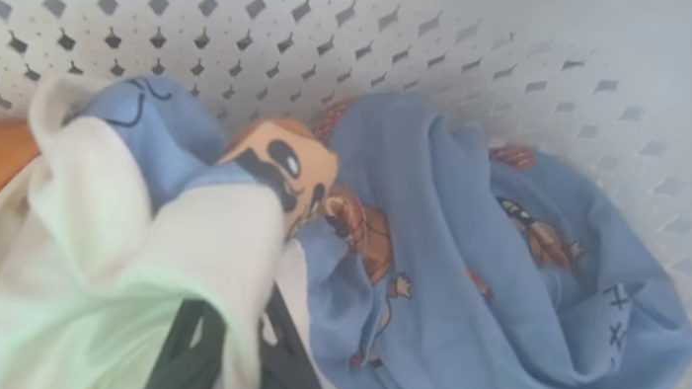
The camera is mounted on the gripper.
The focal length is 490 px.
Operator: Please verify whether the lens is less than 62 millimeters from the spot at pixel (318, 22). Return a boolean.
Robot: False
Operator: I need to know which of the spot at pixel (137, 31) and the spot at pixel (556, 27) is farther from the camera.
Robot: The more distant is the spot at pixel (556, 27).
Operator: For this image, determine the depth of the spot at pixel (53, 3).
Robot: Roughly 91 millimeters from the viewpoint.
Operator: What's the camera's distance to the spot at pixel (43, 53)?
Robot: Close to 104 millimeters.
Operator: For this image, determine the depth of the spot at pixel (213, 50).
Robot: Around 122 millimeters.
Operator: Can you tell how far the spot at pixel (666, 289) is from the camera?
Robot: Its depth is about 132 millimeters.
